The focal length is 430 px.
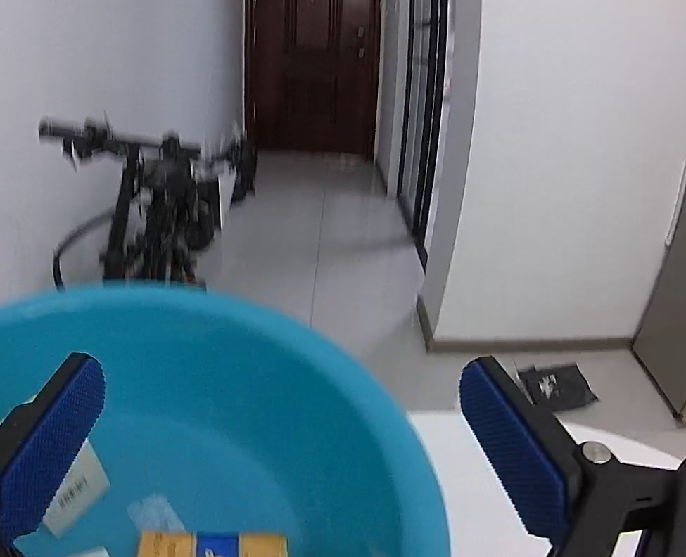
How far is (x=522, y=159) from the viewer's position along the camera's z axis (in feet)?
4.068

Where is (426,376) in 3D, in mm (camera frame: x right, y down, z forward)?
(299, 346, 1483)

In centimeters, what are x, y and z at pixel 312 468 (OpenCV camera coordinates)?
(-1.4, 11.0, 23.3)

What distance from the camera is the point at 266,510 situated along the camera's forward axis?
9.58 inches

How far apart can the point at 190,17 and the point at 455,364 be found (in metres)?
2.198

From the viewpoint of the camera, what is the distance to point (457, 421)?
344 mm

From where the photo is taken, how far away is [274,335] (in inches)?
10.54

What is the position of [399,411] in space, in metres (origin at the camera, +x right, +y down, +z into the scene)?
(0.031, 0.070, 0.219)

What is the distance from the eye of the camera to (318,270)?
209.3 cm

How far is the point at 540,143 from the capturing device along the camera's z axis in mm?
1213

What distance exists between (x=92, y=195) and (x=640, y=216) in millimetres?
2000

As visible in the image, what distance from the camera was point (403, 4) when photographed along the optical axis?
8.180 ft

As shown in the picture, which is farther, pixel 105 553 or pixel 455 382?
pixel 455 382

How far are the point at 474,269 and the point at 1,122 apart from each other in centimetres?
150.0

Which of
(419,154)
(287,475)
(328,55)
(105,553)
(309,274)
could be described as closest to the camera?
(105,553)

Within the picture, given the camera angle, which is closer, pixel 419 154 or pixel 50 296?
pixel 50 296

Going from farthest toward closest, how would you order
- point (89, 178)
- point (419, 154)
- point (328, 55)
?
point (328, 55), point (419, 154), point (89, 178)

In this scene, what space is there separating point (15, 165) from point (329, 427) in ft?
3.729

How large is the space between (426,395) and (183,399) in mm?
1210

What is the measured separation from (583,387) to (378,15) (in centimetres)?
324.1

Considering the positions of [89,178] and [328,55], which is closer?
[89,178]

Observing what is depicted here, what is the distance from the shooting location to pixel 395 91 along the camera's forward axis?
2.917m

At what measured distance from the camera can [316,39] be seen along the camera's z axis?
3.319 meters
